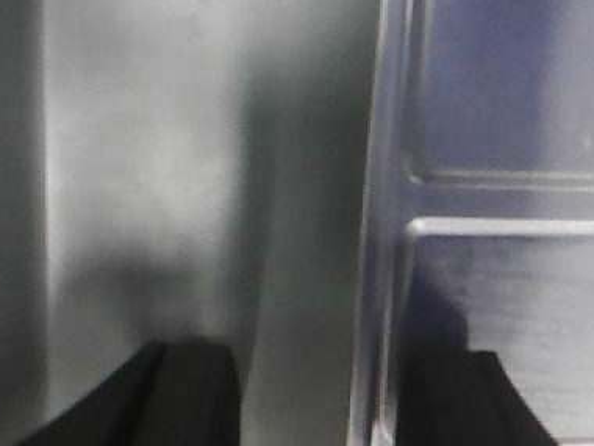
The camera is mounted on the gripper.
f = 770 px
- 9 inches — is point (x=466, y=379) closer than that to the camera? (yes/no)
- yes
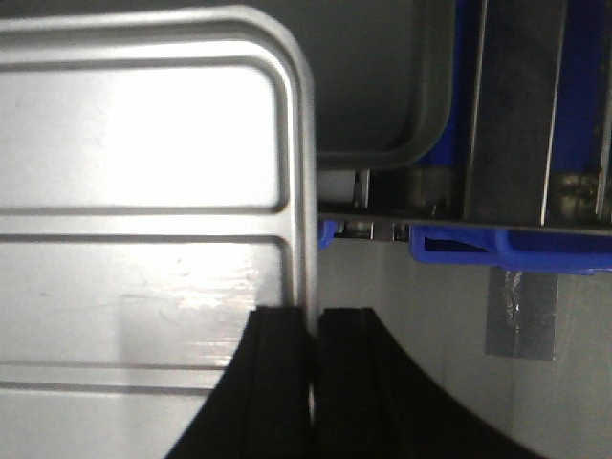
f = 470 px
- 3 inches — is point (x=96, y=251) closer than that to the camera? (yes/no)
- no
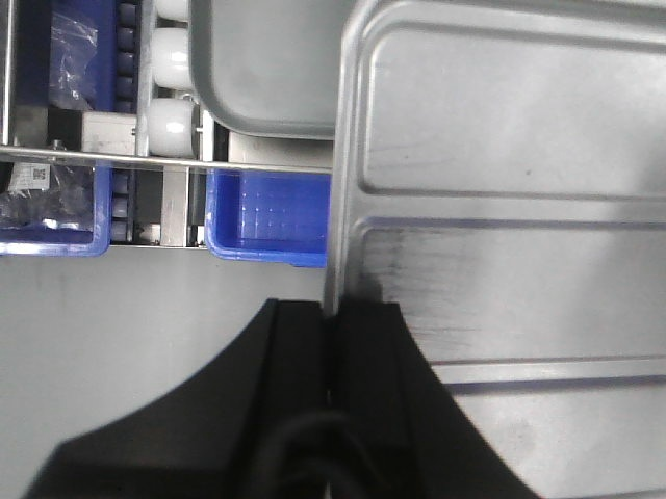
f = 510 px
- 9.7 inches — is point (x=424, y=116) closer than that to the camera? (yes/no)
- yes
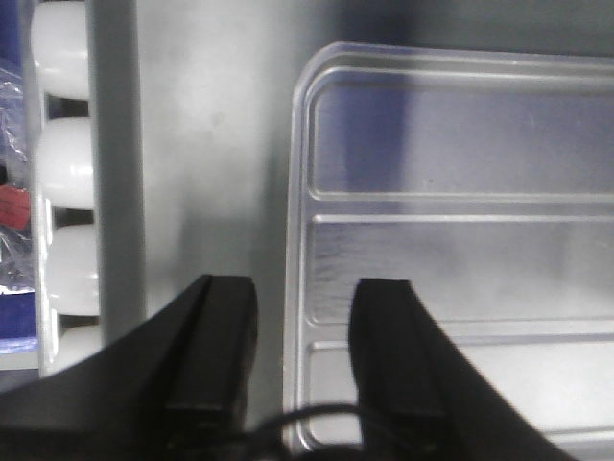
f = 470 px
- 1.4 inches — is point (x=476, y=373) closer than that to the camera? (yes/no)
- no
